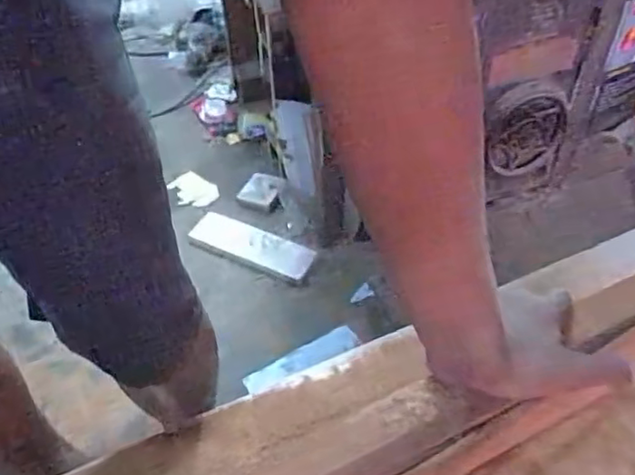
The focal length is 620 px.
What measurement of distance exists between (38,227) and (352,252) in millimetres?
650

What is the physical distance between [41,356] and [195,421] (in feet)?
1.707

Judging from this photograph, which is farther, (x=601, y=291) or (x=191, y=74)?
(x=191, y=74)

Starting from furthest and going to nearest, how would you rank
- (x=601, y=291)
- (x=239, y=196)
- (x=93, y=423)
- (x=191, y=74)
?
(x=191, y=74) > (x=239, y=196) > (x=93, y=423) > (x=601, y=291)

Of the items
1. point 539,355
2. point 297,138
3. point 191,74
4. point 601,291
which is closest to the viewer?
point 539,355

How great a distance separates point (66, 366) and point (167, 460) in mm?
499

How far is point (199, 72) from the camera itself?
1.561 metres

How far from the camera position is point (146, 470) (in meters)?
0.564

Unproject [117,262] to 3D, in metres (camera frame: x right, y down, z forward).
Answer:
(-0.159, 0.020, 0.493)

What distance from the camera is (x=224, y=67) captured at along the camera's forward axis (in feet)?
4.863

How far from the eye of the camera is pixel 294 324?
42.10 inches

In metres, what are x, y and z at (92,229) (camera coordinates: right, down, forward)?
(-0.175, -0.006, 0.483)

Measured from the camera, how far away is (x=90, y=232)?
1.587ft

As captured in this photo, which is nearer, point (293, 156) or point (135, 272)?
point (135, 272)

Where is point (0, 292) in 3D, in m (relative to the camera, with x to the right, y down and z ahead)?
(-0.521, 0.090, 1.020)

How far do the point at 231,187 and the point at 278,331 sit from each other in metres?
0.369

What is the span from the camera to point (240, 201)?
4.150 feet

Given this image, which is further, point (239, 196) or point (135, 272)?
point (239, 196)

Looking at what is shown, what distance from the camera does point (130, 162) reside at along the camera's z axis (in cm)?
46.6

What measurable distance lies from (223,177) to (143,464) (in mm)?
831

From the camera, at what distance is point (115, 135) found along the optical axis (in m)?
0.457

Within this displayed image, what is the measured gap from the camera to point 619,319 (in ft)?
2.171

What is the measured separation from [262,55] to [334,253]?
376 millimetres
